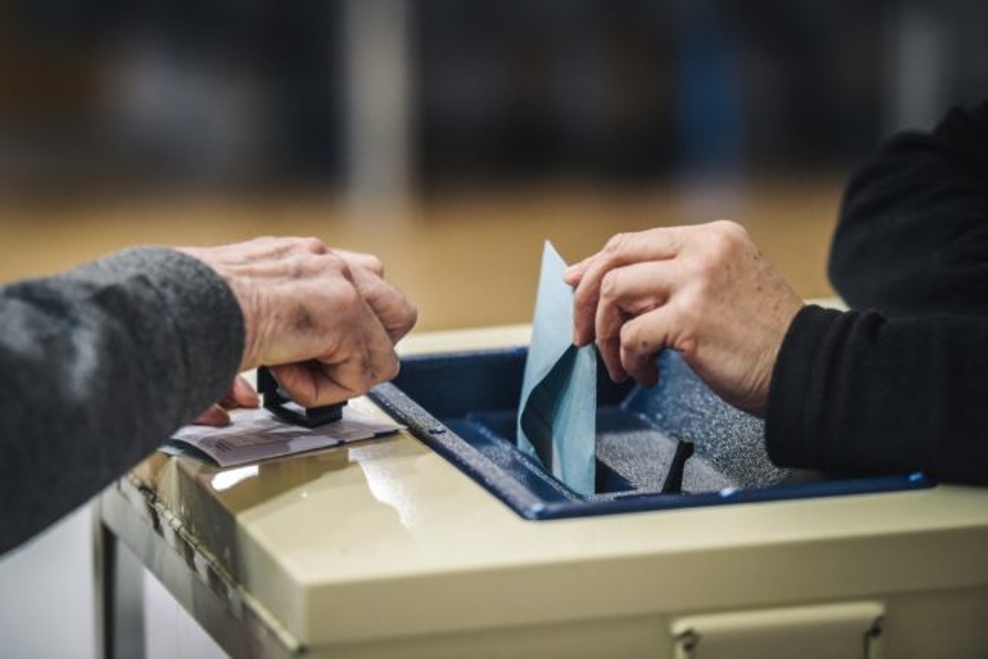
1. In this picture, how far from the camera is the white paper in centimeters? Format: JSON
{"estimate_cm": 115.8}
